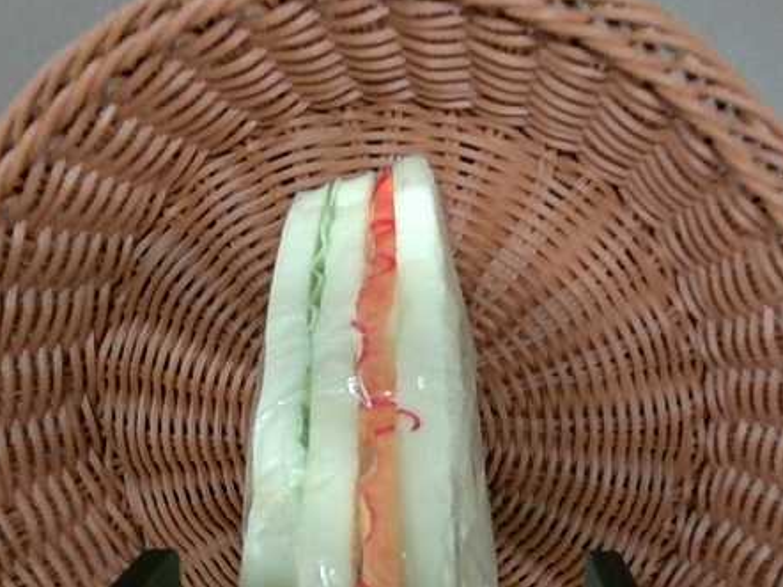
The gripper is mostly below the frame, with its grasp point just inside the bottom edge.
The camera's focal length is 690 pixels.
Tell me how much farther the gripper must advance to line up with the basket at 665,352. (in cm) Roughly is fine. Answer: 8 cm
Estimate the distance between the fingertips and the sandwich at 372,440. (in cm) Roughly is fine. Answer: 3 cm
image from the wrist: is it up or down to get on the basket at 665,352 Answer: up
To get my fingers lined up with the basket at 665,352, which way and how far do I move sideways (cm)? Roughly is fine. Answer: right by 9 cm
